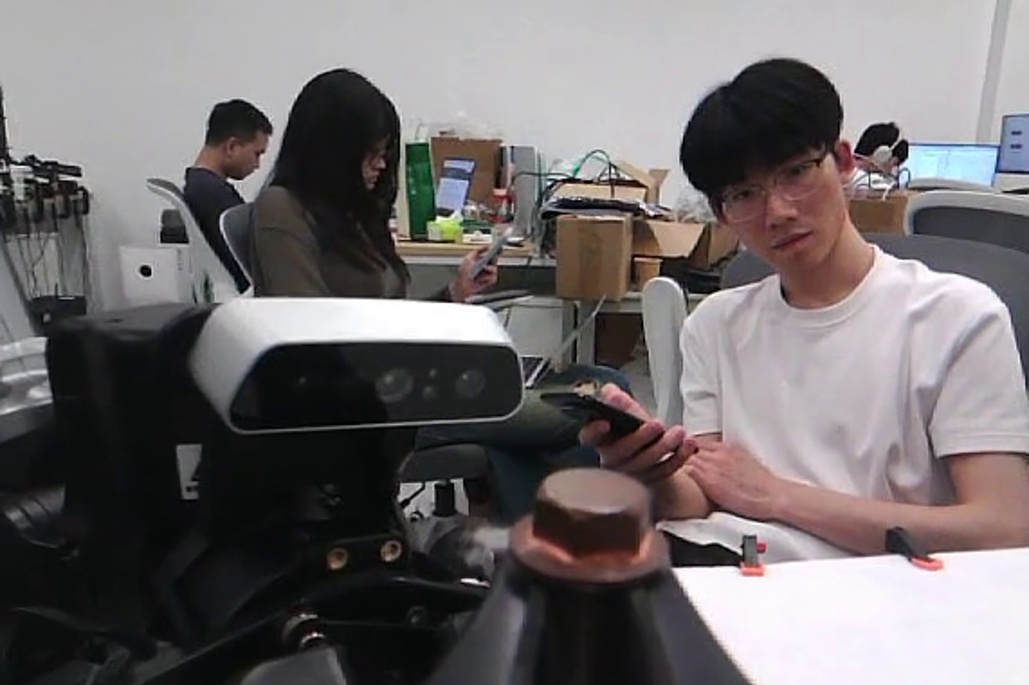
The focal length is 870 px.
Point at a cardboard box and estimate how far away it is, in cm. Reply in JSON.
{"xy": [595, 244], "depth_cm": 201.5}
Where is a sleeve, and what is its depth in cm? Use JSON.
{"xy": [983, 415], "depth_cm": 86.5}
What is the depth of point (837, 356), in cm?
95.6
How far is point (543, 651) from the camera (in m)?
0.094
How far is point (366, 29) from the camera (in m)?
3.223
